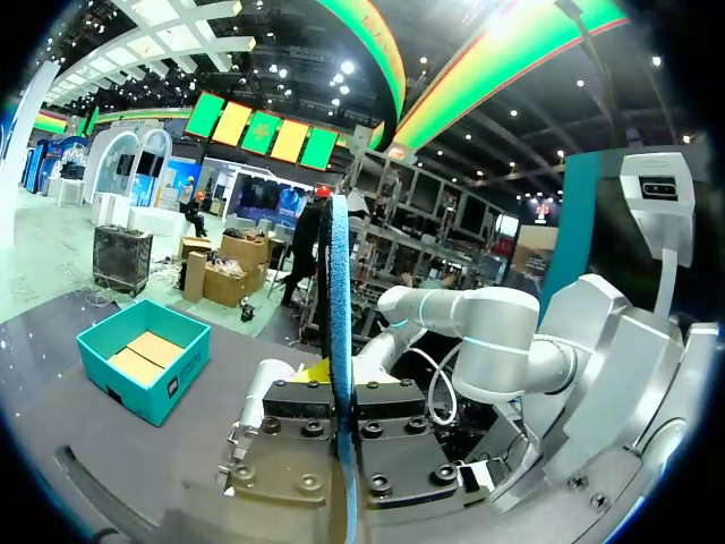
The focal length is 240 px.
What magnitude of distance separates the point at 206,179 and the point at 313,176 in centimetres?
323.0

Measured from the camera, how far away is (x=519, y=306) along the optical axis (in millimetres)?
276

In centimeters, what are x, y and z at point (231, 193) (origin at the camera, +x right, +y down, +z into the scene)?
(-347.1, -220.8, 593.5)

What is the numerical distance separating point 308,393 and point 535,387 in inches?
17.04

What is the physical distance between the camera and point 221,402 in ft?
1.774

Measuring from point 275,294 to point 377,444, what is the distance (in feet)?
12.595

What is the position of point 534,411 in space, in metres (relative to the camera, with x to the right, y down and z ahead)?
(0.419, 0.328, 0.365)

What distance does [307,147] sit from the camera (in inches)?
243.72

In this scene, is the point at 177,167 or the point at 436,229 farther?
the point at 177,167

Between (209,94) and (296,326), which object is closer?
(296,326)

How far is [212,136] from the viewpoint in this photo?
16.907 ft

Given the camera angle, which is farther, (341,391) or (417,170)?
(417,170)

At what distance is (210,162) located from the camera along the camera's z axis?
5585 millimetres

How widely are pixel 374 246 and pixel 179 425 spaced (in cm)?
217.5

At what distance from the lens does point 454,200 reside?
7.537 ft

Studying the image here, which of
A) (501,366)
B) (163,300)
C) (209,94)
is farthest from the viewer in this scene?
(209,94)

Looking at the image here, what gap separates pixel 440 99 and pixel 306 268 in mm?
4315

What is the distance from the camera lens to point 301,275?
3.256 meters

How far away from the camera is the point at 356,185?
7.215 ft

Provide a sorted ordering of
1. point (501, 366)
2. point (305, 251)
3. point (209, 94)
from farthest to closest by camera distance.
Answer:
point (209, 94) → point (305, 251) → point (501, 366)

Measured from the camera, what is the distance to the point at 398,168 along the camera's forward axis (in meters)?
2.198

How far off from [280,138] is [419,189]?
552.4cm

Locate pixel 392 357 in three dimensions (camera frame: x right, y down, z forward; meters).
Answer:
(0.105, 0.235, 0.619)
